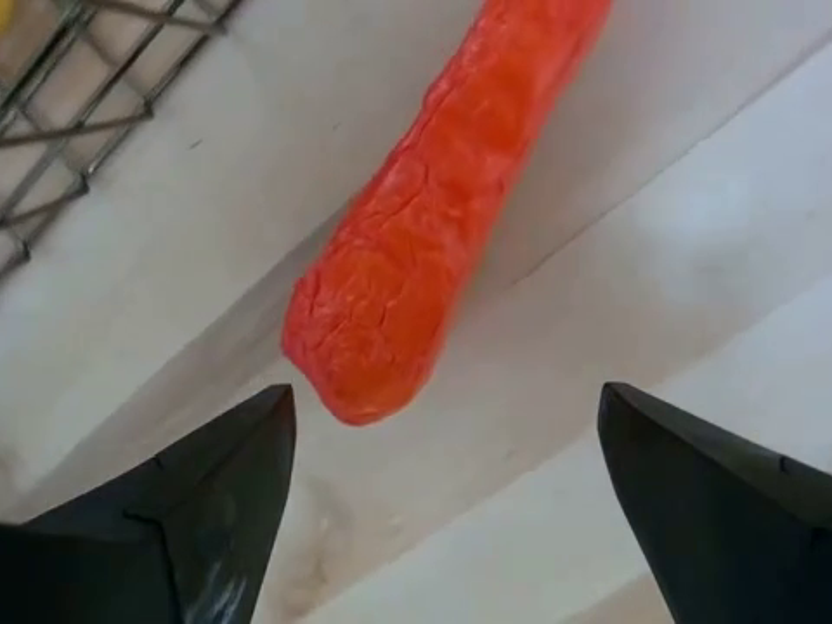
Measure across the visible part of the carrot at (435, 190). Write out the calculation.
Real span ≈ 2.7 cm
Opposite edges: (382, 164), (497, 221)
Apparent span = sqrt((497 - 382)^2 + (221 - 164)^2) = 128 px
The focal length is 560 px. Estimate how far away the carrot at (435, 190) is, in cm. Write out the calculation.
Depth = focal length * real span / apparent span = 560 * 2.7 / 128 = 11.8 cm
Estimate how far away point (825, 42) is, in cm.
12.2
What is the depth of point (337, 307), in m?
0.116
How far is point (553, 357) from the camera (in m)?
0.147
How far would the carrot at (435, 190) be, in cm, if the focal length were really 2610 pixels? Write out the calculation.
Depth = focal length * real span / apparent span = 2610 * 2.7 / 128 = 55.1 cm
